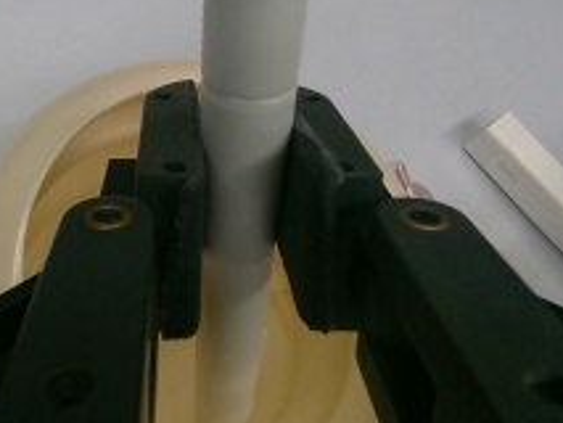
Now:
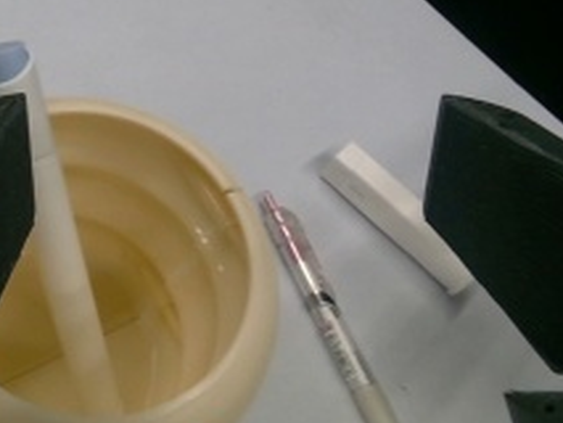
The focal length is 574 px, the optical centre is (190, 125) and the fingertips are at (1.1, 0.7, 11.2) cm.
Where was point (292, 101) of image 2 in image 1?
[437, 55]
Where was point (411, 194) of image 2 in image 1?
out of view
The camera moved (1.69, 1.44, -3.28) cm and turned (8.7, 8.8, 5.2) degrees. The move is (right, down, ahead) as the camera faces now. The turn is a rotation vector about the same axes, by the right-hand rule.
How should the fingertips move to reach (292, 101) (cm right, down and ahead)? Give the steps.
In image 1: (437, 55)
Lens distortion: small
Without the rotation = (437, 55) rotated by (-8.7, -8.8, -5.2) degrees = (334, 127)
Disparity in x = 334 - 292 = 42 px
Pixels from centre = 334 - 190 = 144 px
Depth = (focal length * move right - pixels from centre * move ahead) / disparity = (574 * 1.69 - 144 * (-3.28)) / 42 = (970.06 - (-472.32)) / 42 = 1442.38 / 42 = 34.3 cm
Right of the camera = (x - centre x) * depth / focal length = (292 - 190) * 34.3 / 574 = 6.1 cm
Down from the camera = (y - centre y) * depth / focal length = (101 - 125) * 34.3 / 574 = -1.4 cm
Offset = (right, down, depth) - fingertips = (6.1, -1.4, 34.3) - (1.1, 0.7, 11.2) = (5.0, -2.1, 23.1) cm
If I closed now, would that point be between the fingertips? no
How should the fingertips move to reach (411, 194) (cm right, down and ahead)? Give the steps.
In image 1: out of view, so can't triangulate
Depth by eye ≈ 29.5 cm
Right of the camera = (x - centre x) * depth / focal length = (411 - 190) * 29.5 / 574 = 11.4 cm
Down from the camera = (y - centre y) * depth / focal length = (194 - 125) * 29.5 / 574 = 3.5 cm
Offset = (right, down, depth) - fingertips = (11.4, 3.5, 29.5) - (1.1, 0.7, 11.2) = (10.3, 2.8, 18.3) cm
If I closed now, would that point be between the fingertips? no
